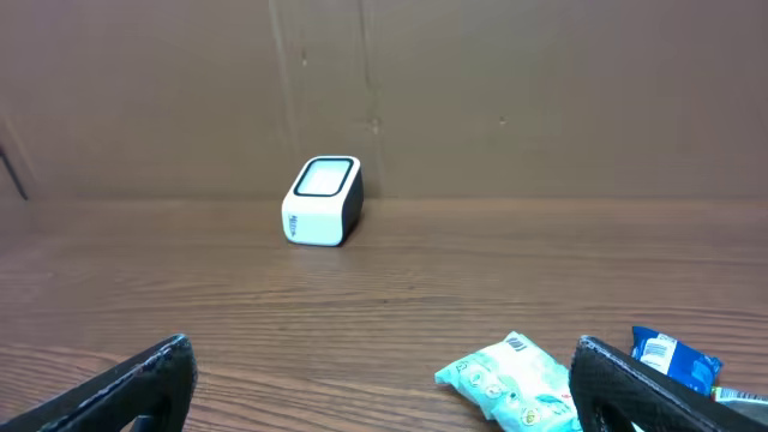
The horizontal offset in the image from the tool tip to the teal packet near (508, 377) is 0.086 m to the right.
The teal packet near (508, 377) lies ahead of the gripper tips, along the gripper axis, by 0.122 m.
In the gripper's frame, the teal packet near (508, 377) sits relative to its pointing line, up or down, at 0.139 m down.
